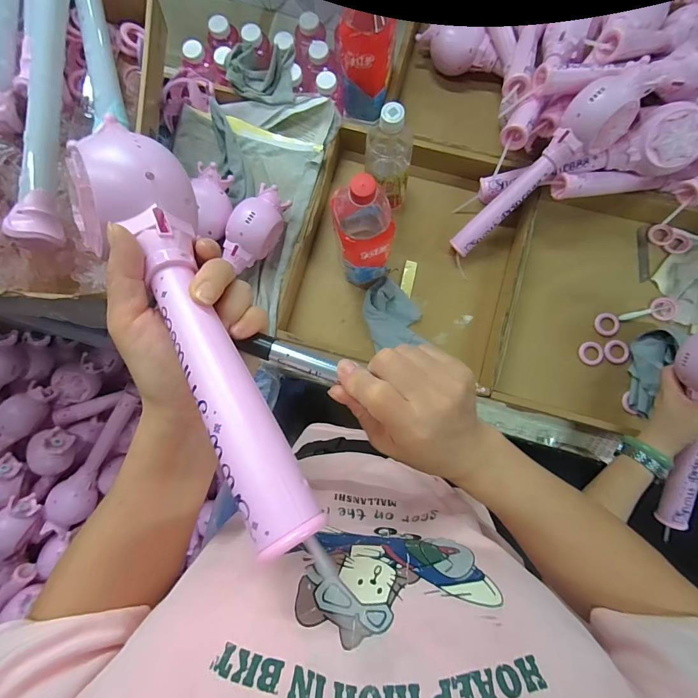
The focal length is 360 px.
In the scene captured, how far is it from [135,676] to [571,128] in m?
0.679

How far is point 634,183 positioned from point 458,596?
63.2 centimetres

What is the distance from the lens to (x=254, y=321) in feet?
0.783

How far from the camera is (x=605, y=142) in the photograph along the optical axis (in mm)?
494

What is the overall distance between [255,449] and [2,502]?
33.06 inches

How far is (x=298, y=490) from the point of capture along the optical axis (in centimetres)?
17.0

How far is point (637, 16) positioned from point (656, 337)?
0.469 metres

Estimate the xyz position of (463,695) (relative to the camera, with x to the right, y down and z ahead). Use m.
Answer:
(0.051, 0.154, 0.159)

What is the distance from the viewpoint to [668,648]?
213 mm

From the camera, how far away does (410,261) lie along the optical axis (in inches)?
23.90

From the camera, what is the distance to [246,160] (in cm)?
59.5

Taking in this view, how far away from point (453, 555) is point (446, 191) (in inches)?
22.65

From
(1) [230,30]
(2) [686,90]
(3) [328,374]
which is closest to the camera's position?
(3) [328,374]

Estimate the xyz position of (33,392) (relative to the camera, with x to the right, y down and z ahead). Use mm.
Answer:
(-640, 88, 725)

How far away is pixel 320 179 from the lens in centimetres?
58.6

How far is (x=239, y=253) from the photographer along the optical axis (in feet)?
1.724

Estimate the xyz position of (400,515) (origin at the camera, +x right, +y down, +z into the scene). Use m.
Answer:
(0.044, 0.140, 0.302)

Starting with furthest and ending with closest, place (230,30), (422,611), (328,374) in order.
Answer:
1. (230,30)
2. (328,374)
3. (422,611)

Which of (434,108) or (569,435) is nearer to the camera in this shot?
(569,435)

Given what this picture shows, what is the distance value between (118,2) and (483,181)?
0.541m

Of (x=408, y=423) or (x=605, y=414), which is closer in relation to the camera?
(x=408, y=423)

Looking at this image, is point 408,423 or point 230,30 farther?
point 230,30

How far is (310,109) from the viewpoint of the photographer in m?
0.573
